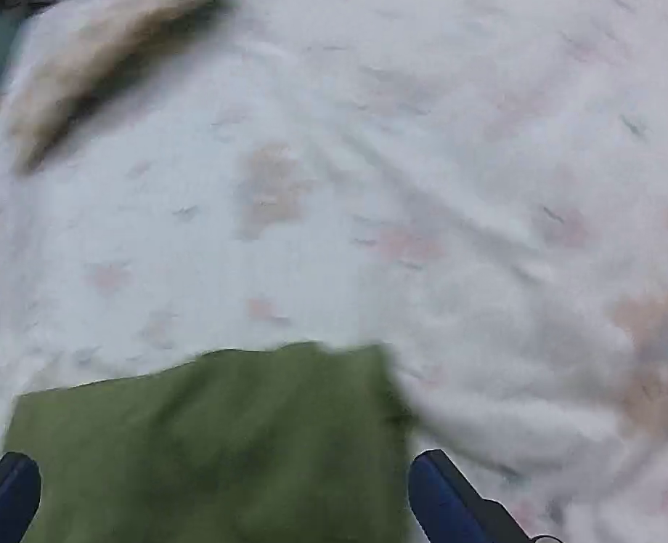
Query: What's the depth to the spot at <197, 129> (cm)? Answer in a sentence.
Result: Its depth is about 35.3cm.
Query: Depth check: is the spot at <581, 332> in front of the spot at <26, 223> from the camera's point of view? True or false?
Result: true
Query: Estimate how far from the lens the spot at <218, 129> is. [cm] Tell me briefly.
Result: Depth: 34.0cm.
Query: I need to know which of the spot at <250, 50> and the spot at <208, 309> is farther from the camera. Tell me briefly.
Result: Probably the spot at <250, 50>.
